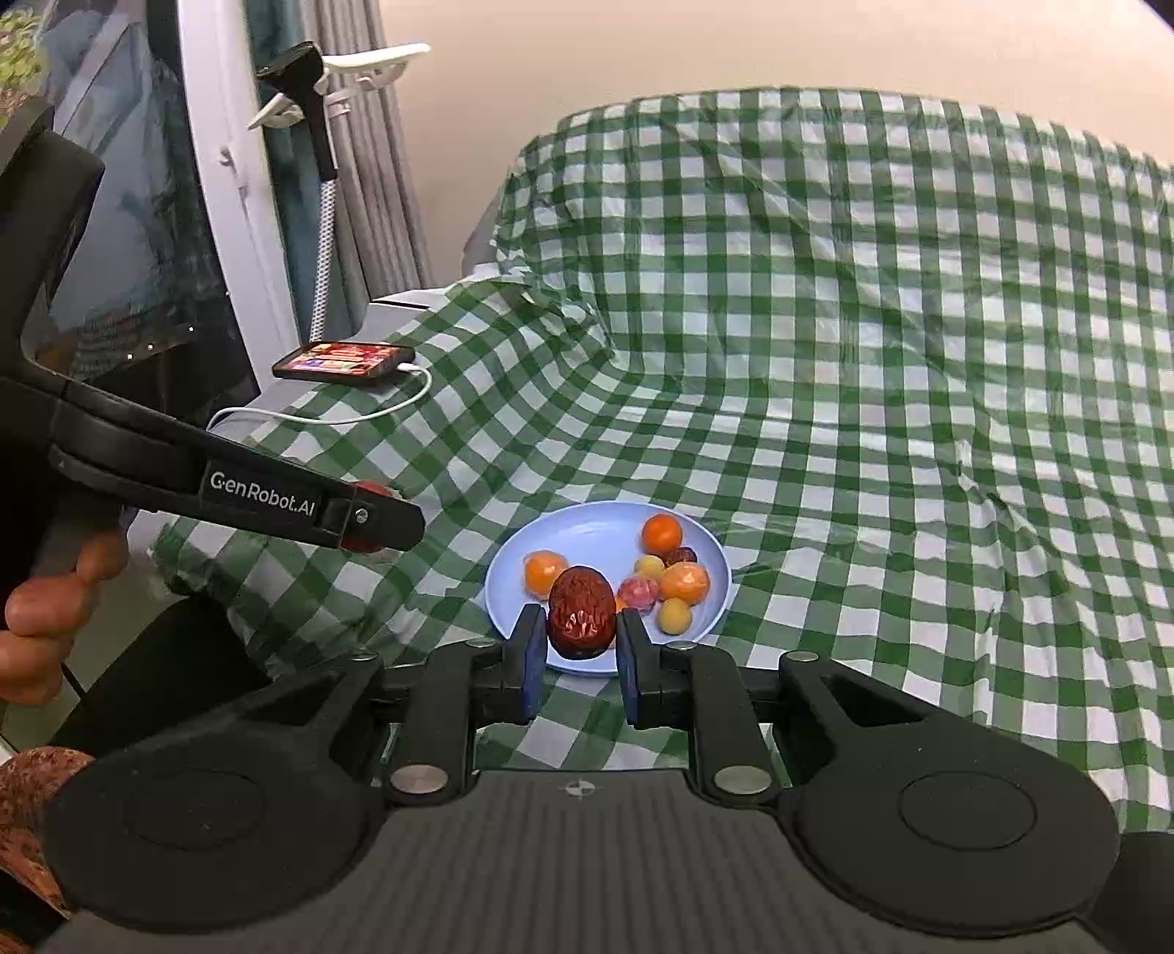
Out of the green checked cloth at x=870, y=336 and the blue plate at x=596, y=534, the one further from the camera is the green checked cloth.
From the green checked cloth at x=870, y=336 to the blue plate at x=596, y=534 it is 45.2 cm.
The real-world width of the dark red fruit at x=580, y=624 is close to 1.6 cm.
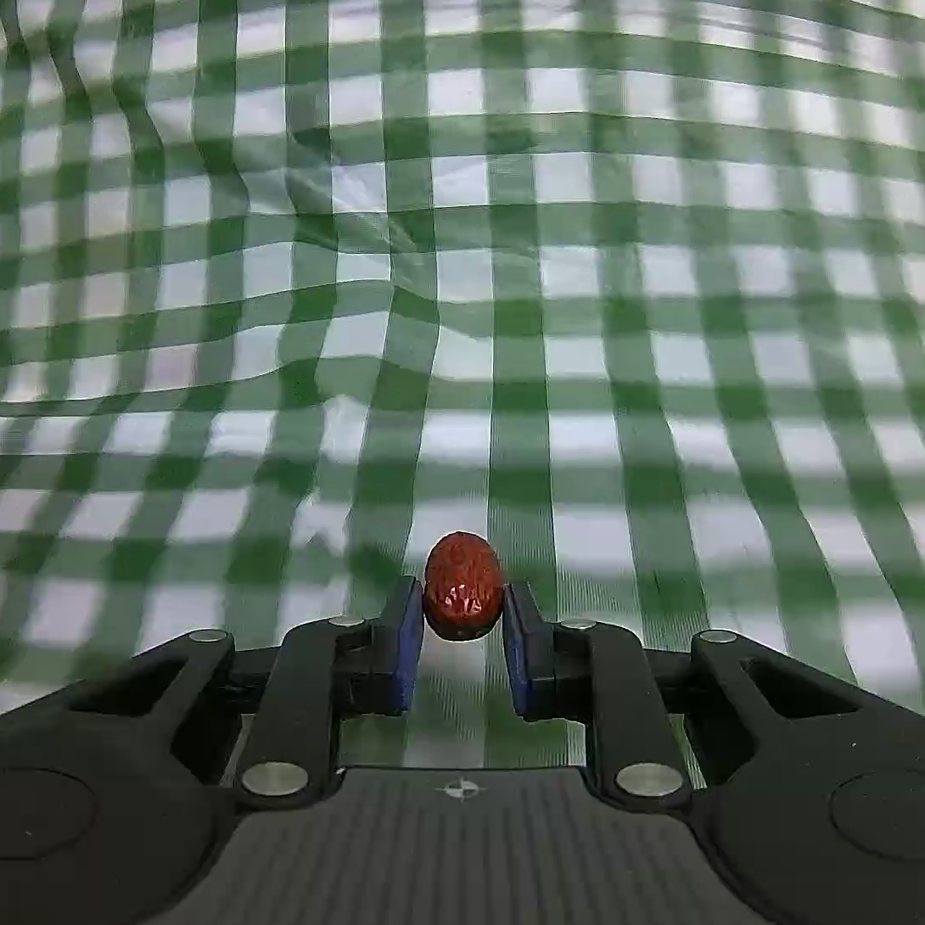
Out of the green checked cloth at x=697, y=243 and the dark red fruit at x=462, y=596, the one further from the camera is the green checked cloth.
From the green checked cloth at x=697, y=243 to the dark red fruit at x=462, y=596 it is 29.9 cm.
